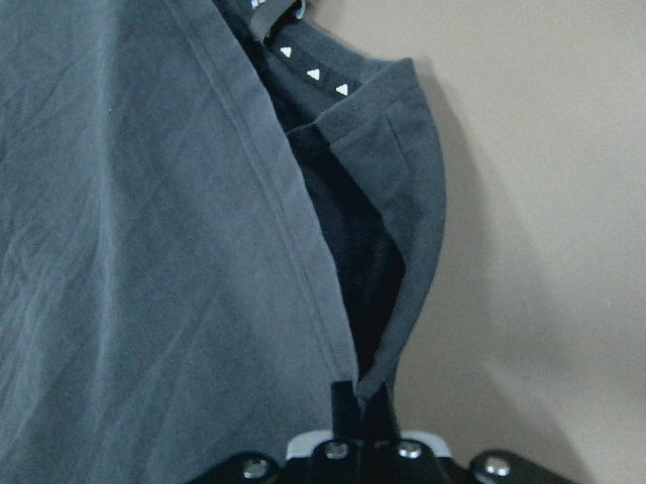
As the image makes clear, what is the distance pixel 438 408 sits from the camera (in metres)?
0.20

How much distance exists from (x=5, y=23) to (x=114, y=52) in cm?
13.7

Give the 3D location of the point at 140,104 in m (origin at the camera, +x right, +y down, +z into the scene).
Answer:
(-0.104, -0.077, 0.264)

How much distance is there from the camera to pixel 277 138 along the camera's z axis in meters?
0.23

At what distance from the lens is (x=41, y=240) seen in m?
0.29

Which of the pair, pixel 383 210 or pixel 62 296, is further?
pixel 62 296

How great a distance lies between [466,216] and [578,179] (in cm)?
4.6

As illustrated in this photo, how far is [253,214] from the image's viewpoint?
0.753 feet

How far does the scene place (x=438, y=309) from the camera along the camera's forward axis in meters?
0.21

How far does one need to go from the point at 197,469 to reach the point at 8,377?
13.5 centimetres

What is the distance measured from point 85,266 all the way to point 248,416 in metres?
0.14

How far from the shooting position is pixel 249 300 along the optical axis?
0.740 ft

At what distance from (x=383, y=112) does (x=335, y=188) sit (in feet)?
0.14

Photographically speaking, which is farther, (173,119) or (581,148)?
(173,119)

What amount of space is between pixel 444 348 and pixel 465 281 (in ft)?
0.10

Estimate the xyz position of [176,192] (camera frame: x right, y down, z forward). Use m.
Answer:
(-0.079, -0.026, 0.250)

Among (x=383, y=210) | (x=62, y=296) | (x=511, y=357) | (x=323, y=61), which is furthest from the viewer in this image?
(x=62, y=296)

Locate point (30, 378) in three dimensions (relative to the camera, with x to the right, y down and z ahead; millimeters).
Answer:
(-166, 78, 263)

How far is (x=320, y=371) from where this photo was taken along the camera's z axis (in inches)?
7.76

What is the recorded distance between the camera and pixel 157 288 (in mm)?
242

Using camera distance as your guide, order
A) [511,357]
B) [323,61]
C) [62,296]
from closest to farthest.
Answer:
[511,357]
[323,61]
[62,296]

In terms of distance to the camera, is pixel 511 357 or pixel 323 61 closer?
pixel 511 357

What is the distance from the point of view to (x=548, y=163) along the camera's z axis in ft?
0.65
